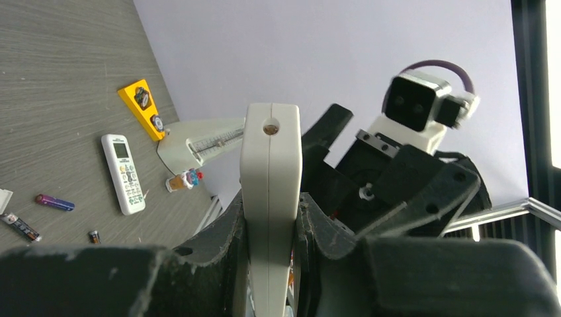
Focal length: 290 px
Comparing the surface at (x=410, y=204) with the surface at (x=257, y=72), the nearer to the camera is the surface at (x=410, y=204).
Going straight from the surface at (x=523, y=27) to the surface at (x=257, y=72) covers 89.4 inches.
The estimated depth of the surface at (x=523, y=27) from the camera is 79.0 inches.
Seen from the camera, the surface at (x=45, y=20) lies at a depth of 16.3 inches.
Measured from the camera, the surface at (x=323, y=228) is 3.6 inches away.
The z-distance from the camera to the surface at (x=229, y=104) is 32.0 inches.
The direct distance between the surface at (x=229, y=104) and the surface at (x=410, y=204) works out to 27.2 inches.
In this image, the depth of the surface at (x=247, y=222) is roughly 4.3 inches.
